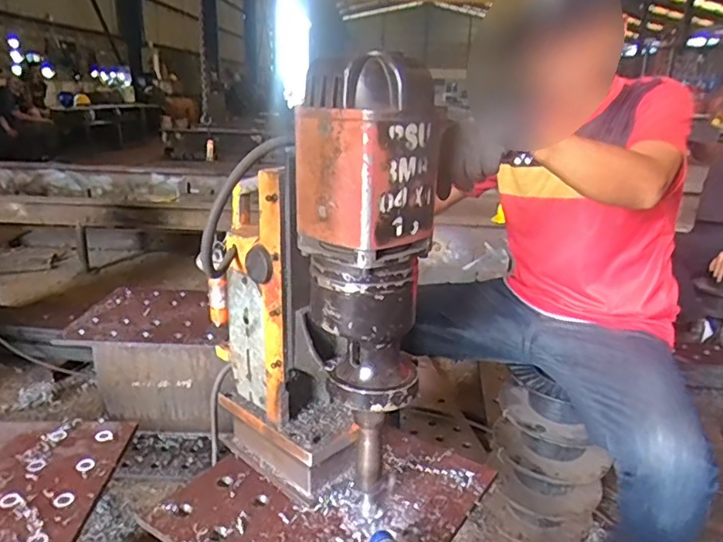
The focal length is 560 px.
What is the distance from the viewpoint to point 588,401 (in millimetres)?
986

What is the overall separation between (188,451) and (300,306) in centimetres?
101.9

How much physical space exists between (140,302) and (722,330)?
77.88 inches

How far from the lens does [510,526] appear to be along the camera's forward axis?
4.364 ft

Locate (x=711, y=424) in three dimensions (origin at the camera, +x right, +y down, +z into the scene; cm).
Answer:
(110.3, 48.4, 177.8)

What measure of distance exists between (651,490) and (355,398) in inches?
18.80

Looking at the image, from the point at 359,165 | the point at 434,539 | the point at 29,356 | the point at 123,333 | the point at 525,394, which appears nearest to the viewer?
the point at 359,165

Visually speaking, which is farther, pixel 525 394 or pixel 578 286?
pixel 525 394

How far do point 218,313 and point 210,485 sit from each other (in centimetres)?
27.1

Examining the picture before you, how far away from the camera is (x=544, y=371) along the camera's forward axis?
1.16m

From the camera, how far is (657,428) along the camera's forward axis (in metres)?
0.82

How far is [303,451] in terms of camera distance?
0.80 m

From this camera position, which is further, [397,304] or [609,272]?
[609,272]

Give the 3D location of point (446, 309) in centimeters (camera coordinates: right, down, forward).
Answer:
(18.4, 8.2, 121.1)

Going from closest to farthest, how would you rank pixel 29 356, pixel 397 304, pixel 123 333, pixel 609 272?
pixel 397 304, pixel 609 272, pixel 123 333, pixel 29 356

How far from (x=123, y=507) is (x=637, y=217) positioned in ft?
4.40

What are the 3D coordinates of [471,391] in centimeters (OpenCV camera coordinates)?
(25.0, 27.4, 127.8)

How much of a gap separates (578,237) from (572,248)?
0.103ft

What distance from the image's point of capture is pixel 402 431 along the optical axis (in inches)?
52.00

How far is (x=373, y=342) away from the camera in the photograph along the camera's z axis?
69.1 centimetres

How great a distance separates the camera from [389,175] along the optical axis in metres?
0.62

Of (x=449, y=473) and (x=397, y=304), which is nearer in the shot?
(x=397, y=304)

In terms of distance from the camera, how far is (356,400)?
70.2cm
